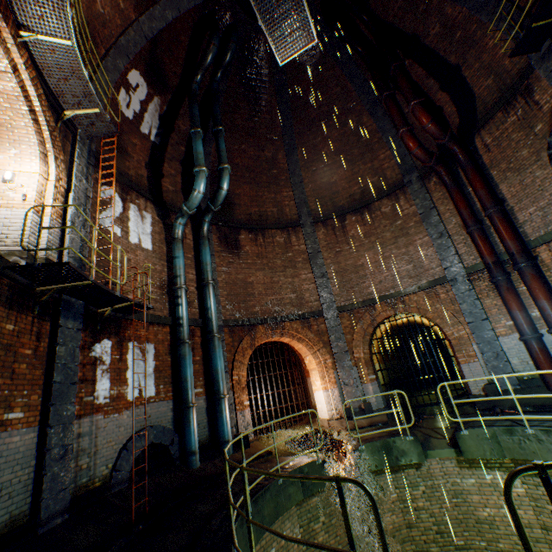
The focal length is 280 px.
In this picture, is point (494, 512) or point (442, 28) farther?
point (442, 28)

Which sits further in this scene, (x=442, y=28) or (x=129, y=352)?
(x=442, y=28)

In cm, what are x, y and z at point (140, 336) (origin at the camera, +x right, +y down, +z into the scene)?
(-421, 189, 856)

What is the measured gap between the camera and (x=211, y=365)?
9.97m

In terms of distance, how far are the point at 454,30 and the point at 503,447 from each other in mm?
14186

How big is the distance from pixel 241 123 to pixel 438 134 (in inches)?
369

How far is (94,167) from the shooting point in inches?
340

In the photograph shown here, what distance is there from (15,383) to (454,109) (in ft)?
53.4

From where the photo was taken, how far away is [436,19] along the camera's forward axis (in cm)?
1074

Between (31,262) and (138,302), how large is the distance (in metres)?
2.40

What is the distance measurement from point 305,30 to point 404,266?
9588mm

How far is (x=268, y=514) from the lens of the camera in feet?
19.5

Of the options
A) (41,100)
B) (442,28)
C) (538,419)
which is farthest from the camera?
(442,28)

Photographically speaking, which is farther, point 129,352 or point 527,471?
point 129,352

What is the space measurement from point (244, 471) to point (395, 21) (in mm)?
16465

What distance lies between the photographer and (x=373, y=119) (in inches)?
544

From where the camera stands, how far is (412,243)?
12.6 meters

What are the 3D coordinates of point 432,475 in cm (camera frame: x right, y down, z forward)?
(448, 571, 789)

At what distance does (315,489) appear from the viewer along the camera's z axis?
7.20 m

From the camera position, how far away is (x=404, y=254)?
41.7ft

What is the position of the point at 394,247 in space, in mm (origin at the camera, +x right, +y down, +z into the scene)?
(5596, -1323, 13023)

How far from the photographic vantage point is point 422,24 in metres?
11.2

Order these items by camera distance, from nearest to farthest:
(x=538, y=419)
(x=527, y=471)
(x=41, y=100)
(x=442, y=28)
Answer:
1. (x=527, y=471)
2. (x=41, y=100)
3. (x=538, y=419)
4. (x=442, y=28)
